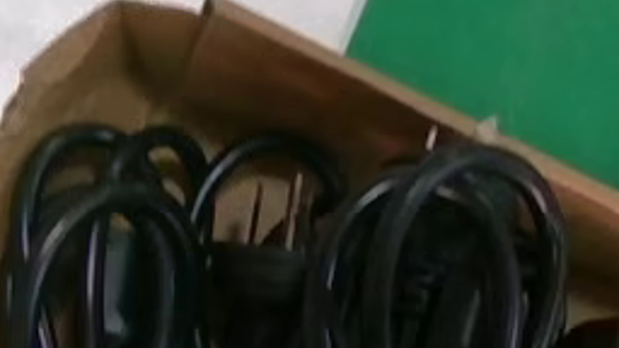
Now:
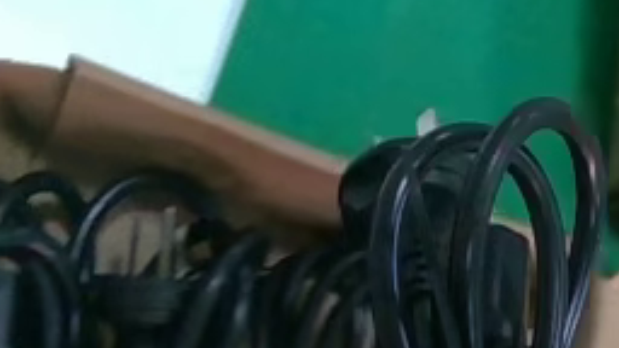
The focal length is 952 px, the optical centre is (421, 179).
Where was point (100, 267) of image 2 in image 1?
[217, 233]
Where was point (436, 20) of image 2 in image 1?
out of view
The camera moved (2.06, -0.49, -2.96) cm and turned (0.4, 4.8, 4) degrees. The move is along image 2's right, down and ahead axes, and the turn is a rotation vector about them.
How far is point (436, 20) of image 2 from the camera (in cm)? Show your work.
In image 1: out of view, so can't triangulate
Depth ≈ 39.5 cm
